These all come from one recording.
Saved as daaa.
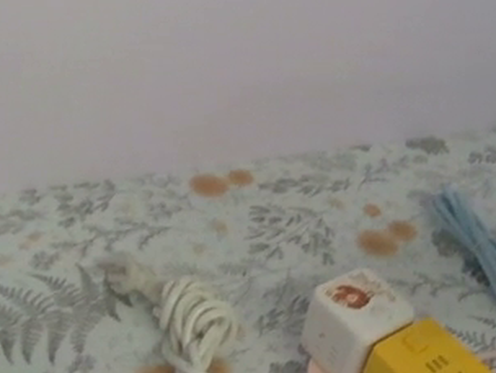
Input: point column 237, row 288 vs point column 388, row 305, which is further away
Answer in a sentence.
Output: Between point column 388, row 305 and point column 237, row 288, the one that lies farther from the camera is point column 237, row 288.
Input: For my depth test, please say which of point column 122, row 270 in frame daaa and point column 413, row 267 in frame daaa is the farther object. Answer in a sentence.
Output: Measured from the camera, the farther of point column 122, row 270 in frame daaa and point column 413, row 267 in frame daaa is point column 413, row 267 in frame daaa.
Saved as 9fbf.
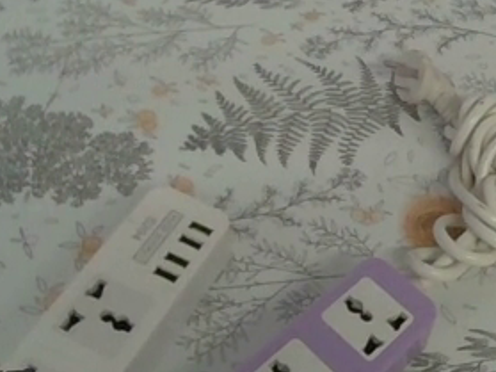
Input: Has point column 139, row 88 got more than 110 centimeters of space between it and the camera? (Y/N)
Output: N
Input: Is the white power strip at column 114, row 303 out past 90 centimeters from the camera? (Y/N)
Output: N
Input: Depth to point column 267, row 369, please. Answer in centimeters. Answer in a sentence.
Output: From the viewpoint of this photo, point column 267, row 369 is 36.3 centimeters away.
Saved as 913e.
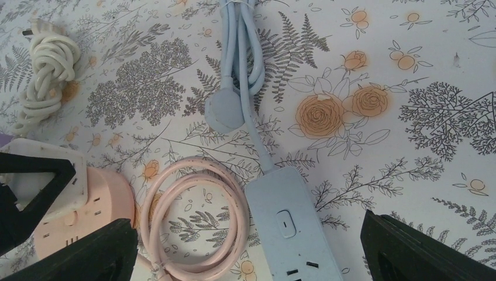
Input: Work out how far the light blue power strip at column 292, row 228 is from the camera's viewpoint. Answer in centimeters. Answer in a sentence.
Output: Relative to the camera, the light blue power strip at column 292, row 228 sits at a depth of 17.1 centimeters.
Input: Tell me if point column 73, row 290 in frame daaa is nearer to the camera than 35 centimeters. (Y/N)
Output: N
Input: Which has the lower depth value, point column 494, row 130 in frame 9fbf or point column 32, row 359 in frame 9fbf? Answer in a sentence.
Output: Weighing point column 494, row 130 in frame 9fbf against point column 32, row 359 in frame 9fbf for camera distance, the nearer is point column 32, row 359 in frame 9fbf.
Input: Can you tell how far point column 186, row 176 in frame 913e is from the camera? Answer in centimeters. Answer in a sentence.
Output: The depth of point column 186, row 176 in frame 913e is 23.8 centimeters.
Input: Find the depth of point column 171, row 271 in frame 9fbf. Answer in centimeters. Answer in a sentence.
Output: In camera coordinates, point column 171, row 271 in frame 9fbf has a depth of 39.5 centimeters.
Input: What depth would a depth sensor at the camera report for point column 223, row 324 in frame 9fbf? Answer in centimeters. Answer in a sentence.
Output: Looking through the camera, point column 223, row 324 in frame 9fbf is about 41.1 centimeters away.
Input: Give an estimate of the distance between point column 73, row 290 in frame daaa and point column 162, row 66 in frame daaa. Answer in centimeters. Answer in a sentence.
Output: distance from point column 73, row 290 in frame daaa to point column 162, row 66 in frame daaa is roughly 22.5 centimeters
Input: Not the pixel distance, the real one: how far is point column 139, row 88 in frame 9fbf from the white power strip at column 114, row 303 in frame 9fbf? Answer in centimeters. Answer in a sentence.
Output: The distance from point column 139, row 88 in frame 9fbf to the white power strip at column 114, row 303 in frame 9fbf is 17.7 centimeters.
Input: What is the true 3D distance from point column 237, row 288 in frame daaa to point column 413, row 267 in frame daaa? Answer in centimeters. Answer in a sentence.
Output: Point column 237, row 288 in frame daaa and point column 413, row 267 in frame daaa are 17.8 centimeters apart.
